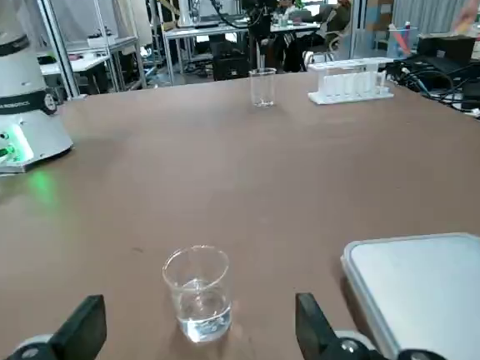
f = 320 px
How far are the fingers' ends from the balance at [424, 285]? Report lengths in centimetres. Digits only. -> 23.4
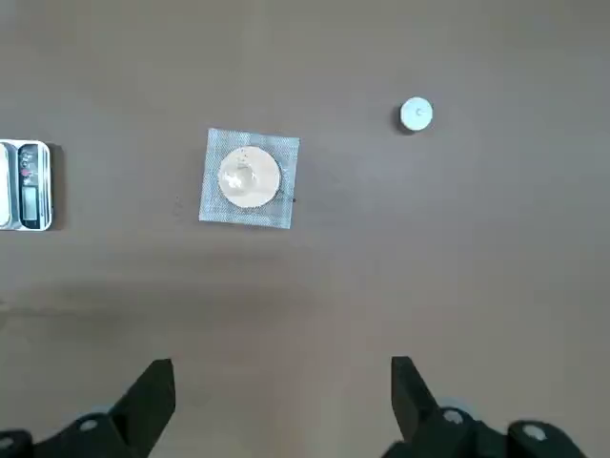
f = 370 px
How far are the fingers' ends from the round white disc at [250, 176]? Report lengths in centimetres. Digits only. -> 37.4
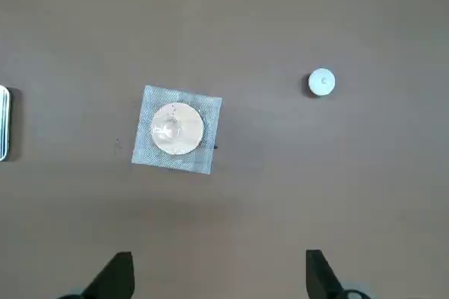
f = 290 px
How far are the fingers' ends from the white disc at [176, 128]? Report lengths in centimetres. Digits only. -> 33.1
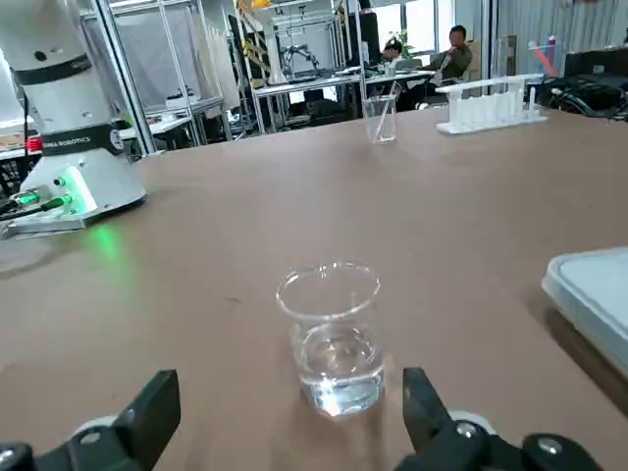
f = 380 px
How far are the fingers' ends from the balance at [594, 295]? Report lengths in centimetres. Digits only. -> 18.9
